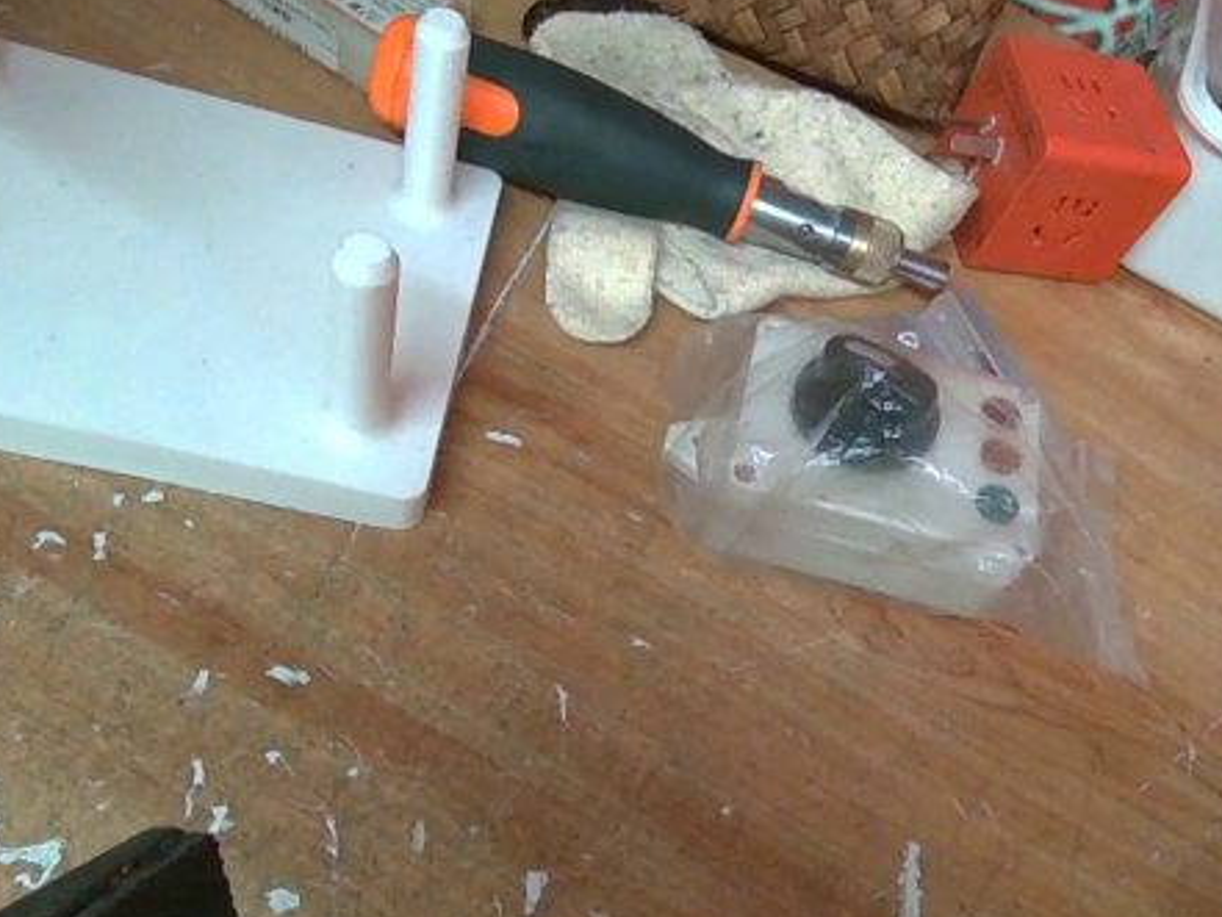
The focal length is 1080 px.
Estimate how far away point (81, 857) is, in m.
0.21
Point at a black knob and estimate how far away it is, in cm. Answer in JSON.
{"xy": [874, 458], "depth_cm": 26.8}
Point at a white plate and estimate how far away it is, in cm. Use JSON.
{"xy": [128, 292], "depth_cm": 26.5}
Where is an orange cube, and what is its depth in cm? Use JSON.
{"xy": [1068, 153], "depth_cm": 34.6}
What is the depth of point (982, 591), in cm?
28.1
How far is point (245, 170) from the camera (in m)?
0.29
